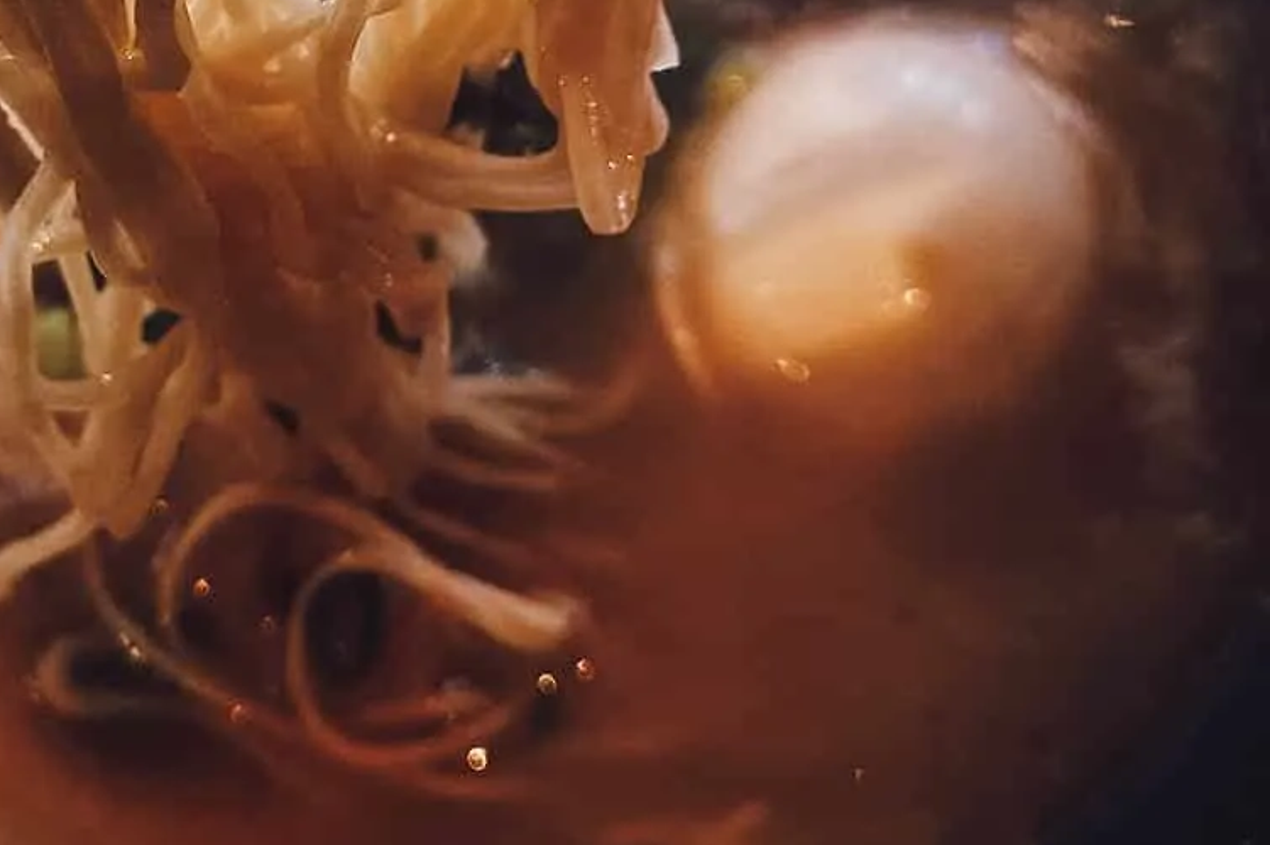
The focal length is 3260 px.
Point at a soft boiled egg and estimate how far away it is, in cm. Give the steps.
Position in the image: (883, 225)
Endpoints: (668, 321), (1091, 127)
Size in pixels = √((1091 - 668)² + (321 - 127)²) = 465 px
Actual size ≈ 4.7 cm
Depth = focal length · actual size / size in pixels = 3260 · 4.7 / 465 = 33.0 cm
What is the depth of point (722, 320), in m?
0.330
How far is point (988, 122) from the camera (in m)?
0.334
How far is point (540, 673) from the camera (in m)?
0.309
